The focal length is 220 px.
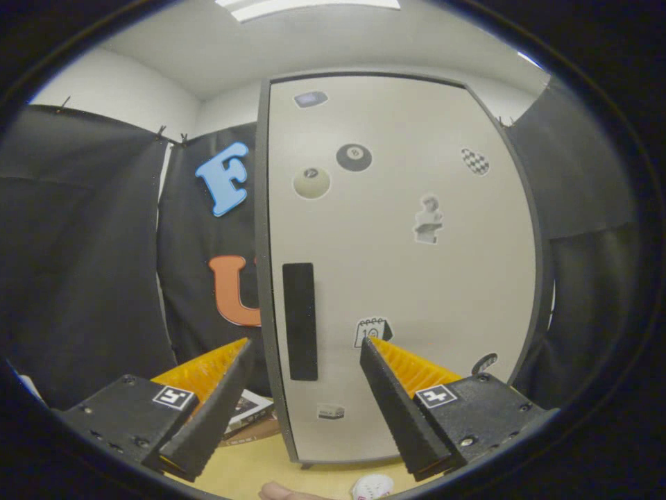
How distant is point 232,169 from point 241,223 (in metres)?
0.321

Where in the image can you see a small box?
(250, 410)

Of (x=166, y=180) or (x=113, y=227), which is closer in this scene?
(x=113, y=227)

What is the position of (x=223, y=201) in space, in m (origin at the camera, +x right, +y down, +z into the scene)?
(-0.486, -0.253, 0.894)

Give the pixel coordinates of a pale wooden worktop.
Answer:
(260,472)

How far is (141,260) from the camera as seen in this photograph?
2.482 feet

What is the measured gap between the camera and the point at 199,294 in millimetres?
861

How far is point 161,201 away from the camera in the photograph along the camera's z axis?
0.910 meters

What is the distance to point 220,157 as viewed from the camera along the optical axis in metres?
0.925

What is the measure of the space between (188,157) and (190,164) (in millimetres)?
79

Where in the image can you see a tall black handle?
(300, 321)

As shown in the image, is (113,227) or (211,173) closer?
(113,227)

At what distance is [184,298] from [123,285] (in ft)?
1.047

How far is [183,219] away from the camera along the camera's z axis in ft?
2.963

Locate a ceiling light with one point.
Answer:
[309, 7]

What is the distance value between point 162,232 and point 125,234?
224mm

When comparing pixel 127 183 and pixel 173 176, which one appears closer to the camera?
pixel 127 183

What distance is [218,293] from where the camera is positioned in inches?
33.41

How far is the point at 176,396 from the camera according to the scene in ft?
0.178

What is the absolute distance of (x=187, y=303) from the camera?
2.817 feet

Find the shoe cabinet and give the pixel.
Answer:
(406, 278)

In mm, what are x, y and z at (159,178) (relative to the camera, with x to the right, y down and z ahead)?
(-902, -452, 856)
